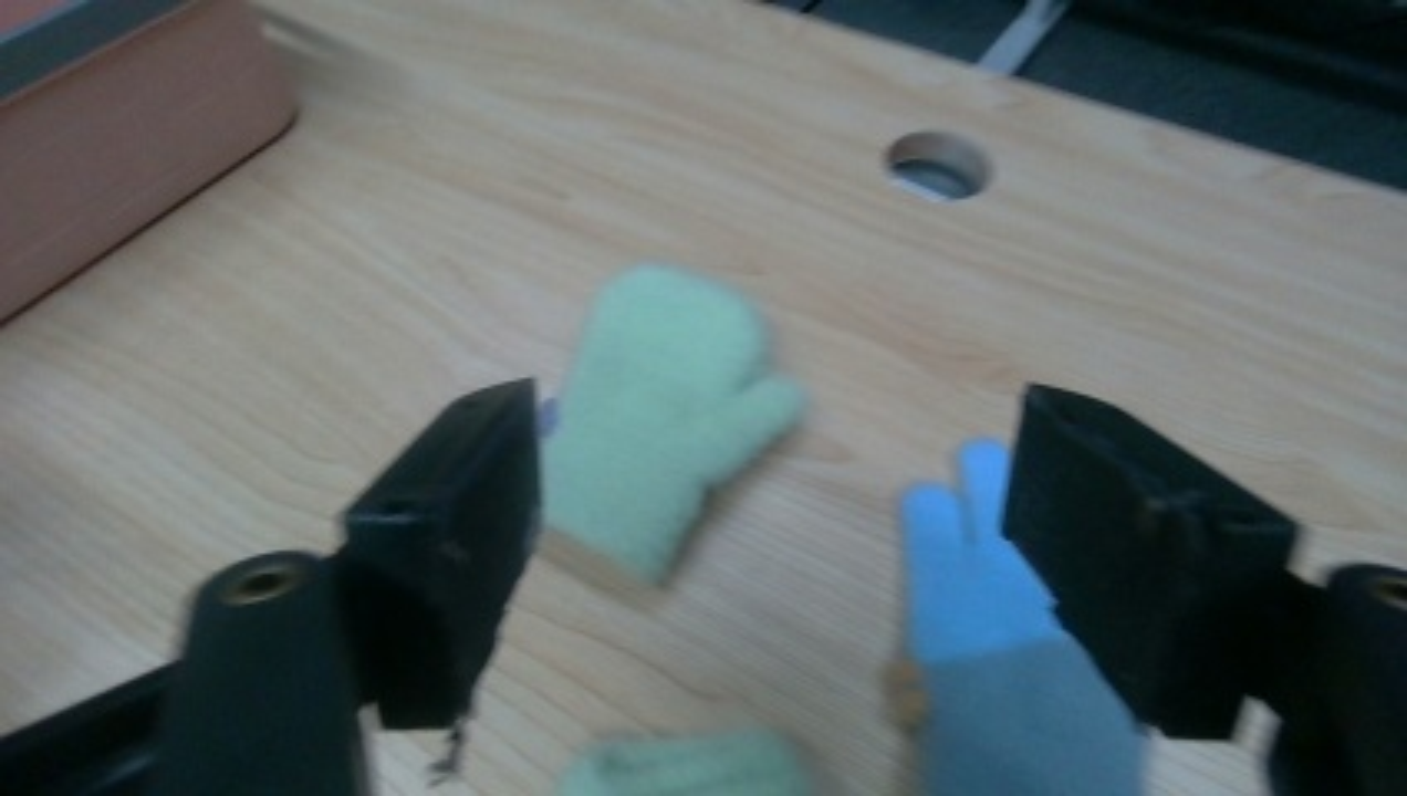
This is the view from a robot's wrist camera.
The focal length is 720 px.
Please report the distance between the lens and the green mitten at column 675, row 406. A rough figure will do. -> 24 cm
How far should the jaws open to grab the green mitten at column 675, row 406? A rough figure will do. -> 7 cm
